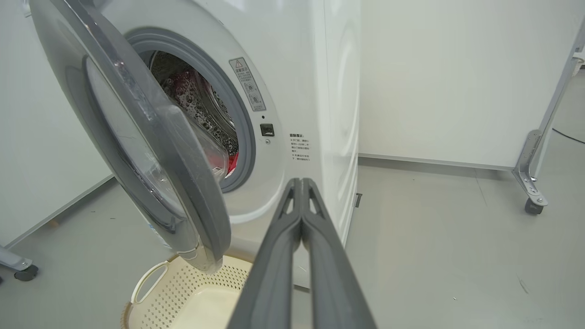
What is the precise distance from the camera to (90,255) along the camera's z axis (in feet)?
2.514

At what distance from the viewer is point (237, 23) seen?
265mm

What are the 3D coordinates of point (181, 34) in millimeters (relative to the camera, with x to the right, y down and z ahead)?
(-161, -213, 317)

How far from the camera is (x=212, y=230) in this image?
9.62 inches

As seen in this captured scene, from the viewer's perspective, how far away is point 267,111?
33.5cm

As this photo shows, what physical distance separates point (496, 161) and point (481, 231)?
305 millimetres

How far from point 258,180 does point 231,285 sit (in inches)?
13.42

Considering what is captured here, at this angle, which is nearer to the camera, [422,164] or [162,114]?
[162,114]

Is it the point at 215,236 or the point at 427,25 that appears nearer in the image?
the point at 215,236

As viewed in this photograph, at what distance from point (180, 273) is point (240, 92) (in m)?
0.487

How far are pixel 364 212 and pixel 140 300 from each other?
67.3 centimetres

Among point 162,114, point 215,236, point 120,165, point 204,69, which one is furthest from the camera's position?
point 120,165

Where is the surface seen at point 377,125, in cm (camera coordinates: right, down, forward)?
(32.8, -21.4, 85.9)

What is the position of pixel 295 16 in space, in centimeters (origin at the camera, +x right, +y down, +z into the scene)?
(0.3, -18.1, 24.0)

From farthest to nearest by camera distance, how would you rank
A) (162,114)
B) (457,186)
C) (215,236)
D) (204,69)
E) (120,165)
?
(457,186)
(120,165)
(204,69)
(215,236)
(162,114)

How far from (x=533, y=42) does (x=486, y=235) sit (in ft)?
1.829

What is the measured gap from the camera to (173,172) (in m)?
0.204

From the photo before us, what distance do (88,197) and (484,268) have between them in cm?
163.6

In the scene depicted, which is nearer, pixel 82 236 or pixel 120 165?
pixel 120 165

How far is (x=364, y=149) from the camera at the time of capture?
0.931 metres

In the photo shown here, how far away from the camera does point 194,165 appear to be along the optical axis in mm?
211

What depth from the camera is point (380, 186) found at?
88.1 cm

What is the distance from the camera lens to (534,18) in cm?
54.5
